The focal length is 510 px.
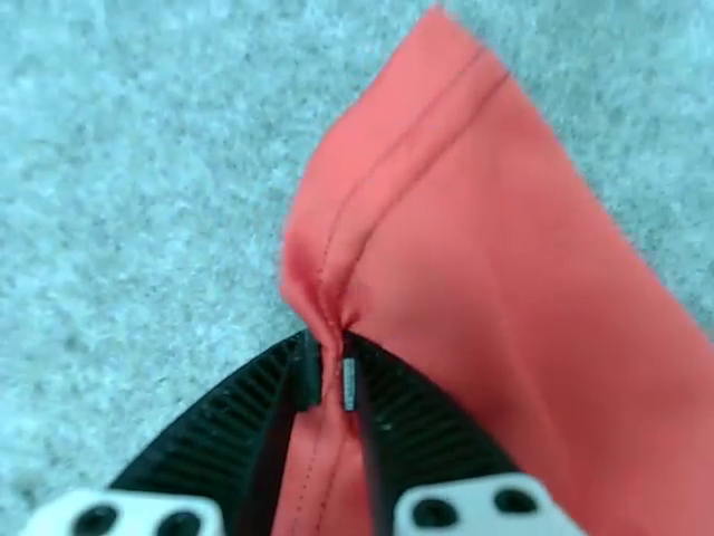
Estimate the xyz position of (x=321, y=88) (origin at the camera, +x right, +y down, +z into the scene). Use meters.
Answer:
(-0.005, -0.037, 0.110)

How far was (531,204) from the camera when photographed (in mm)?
118

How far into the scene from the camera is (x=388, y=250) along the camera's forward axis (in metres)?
0.12

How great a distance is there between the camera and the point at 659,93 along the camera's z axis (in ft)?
0.39

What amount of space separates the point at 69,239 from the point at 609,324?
0.13 meters

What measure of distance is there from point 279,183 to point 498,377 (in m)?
0.07

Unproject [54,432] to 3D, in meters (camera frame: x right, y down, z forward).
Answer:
(-0.065, 0.039, 0.115)

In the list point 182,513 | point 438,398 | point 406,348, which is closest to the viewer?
point 182,513

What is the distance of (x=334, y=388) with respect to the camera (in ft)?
0.39

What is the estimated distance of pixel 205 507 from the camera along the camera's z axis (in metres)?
0.07

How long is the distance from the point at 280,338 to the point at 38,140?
0.07m

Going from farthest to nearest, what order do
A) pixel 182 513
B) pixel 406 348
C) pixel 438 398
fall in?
pixel 406 348, pixel 438 398, pixel 182 513

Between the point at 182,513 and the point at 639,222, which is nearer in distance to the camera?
the point at 182,513

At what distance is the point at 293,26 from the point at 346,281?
5.6 cm

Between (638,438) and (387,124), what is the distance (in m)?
0.10

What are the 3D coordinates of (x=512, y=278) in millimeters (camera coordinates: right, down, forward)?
(41, 4, 122)

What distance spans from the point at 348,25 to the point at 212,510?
0.313 feet

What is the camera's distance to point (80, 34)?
0.10m

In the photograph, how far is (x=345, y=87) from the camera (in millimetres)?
110

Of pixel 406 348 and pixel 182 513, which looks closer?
pixel 182 513

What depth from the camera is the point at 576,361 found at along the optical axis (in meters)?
0.13

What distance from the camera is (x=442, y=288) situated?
12.0 cm

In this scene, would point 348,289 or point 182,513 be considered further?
point 348,289
